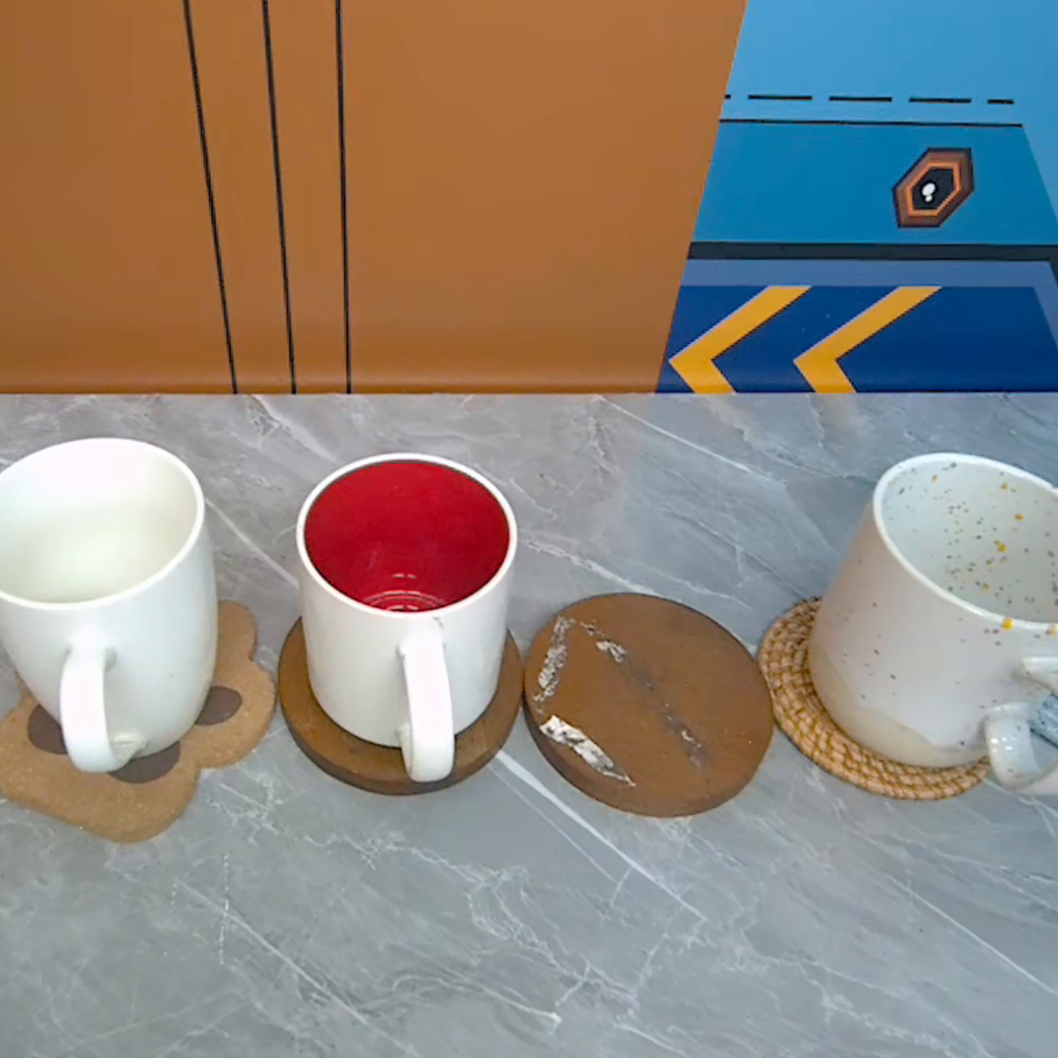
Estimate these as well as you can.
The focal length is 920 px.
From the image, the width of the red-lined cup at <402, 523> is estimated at 7.5 cm.
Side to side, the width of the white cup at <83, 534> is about 7.3 cm.
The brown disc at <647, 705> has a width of 10.7 cm.
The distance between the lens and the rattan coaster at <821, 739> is 40.1 cm.
